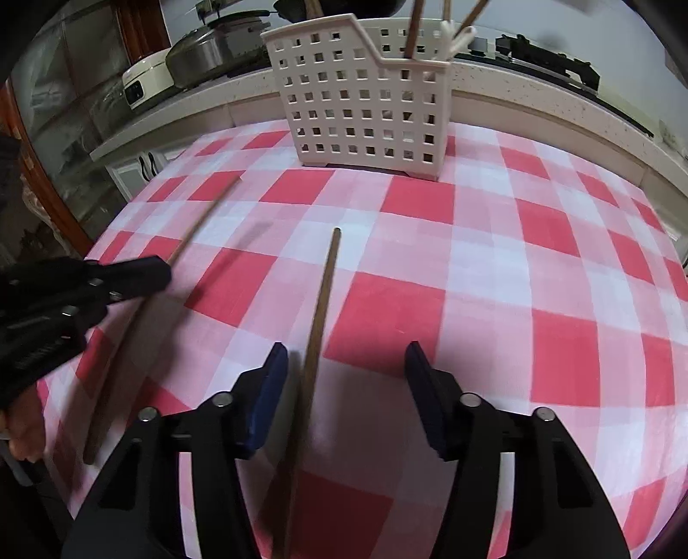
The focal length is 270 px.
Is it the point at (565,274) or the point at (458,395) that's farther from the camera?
point at (565,274)
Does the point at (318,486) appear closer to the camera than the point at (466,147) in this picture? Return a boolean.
true
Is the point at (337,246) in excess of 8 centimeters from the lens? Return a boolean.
true
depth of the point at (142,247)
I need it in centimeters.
22.3
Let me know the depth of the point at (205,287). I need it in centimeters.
17.4
